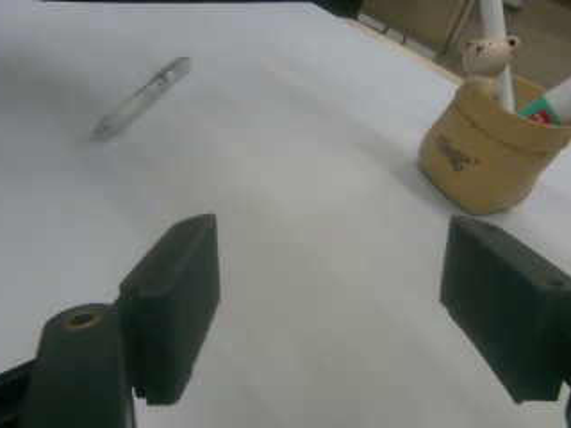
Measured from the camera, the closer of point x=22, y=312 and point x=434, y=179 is point x=22, y=312.
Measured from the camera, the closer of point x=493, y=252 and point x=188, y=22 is point x=493, y=252.
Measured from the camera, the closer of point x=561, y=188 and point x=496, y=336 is point x=496, y=336.
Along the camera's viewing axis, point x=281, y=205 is 24 centimetres out.
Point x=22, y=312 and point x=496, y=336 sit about 17 centimetres from each other.
